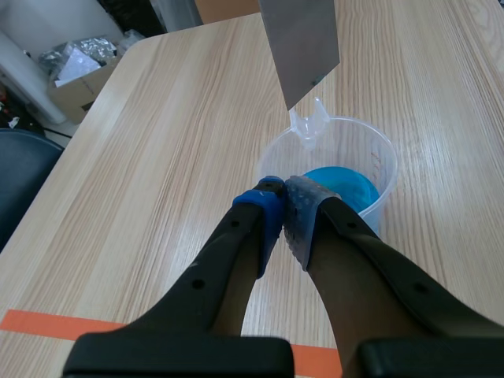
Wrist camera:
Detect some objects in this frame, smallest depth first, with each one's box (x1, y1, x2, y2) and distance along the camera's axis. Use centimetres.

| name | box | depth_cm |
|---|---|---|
| grey metal plate | [259, 0, 339, 109] | 13.5 |
| clear plastic measuring cup | [257, 98, 398, 233] | 25.5 |
| black chair | [0, 129, 64, 252] | 44.6 |
| cardboard box | [47, 57, 120, 124] | 189.2 |
| clear plastic bag | [38, 36, 117, 78] | 197.7 |
| clear plastic bag | [118, 30, 145, 55] | 216.2 |

